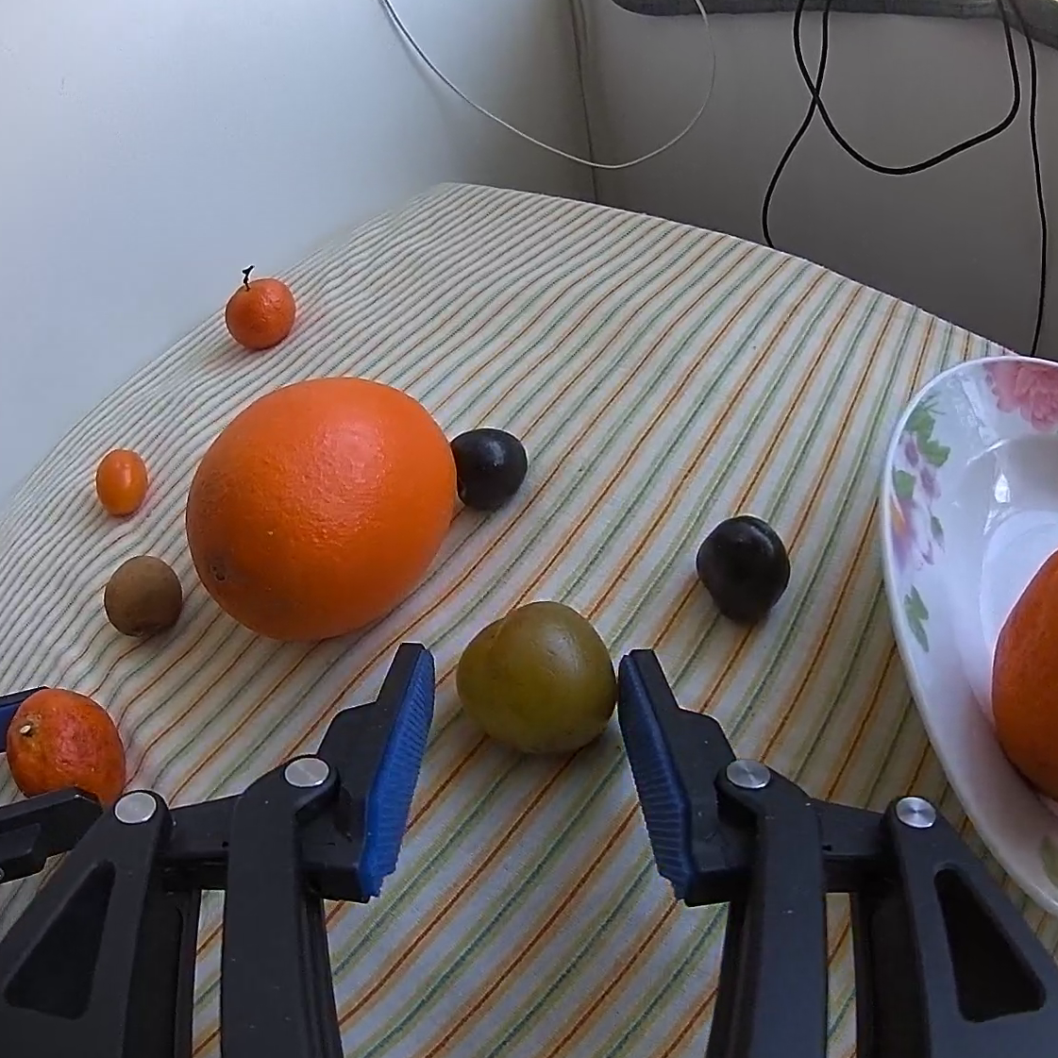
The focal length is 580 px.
1. How much distance lies between the white flowered plate at pixel (1011,454) and the big orange at pixel (318,510), point to point? (in cm) Roughly is fine.
20
2. Determine the physical width of the green fruit at pixel (533,676). (in cm) Roughly is fine.
3
3. Is the white flowered plate at pixel (1011,454) nearer to the camera than the green fruit at pixel (533,676), or the other way round?
green fruit
